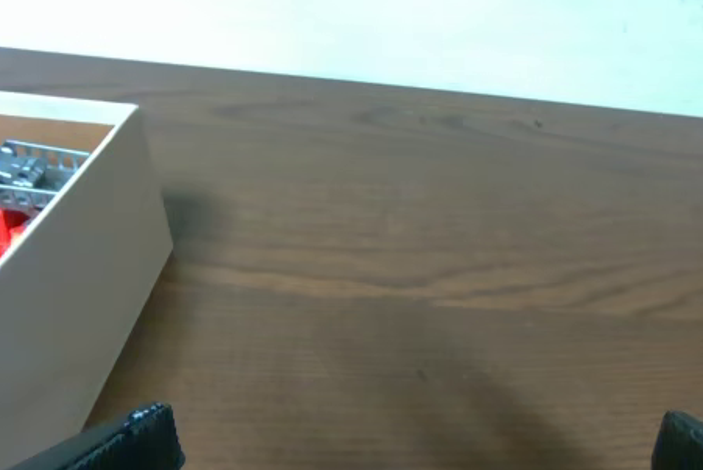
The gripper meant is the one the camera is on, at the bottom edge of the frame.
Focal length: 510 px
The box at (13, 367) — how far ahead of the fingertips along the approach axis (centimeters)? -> 8.1 cm
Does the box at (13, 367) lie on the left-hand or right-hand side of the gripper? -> left
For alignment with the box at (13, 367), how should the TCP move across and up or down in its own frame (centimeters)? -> left by 14.8 cm and down by 4.3 cm
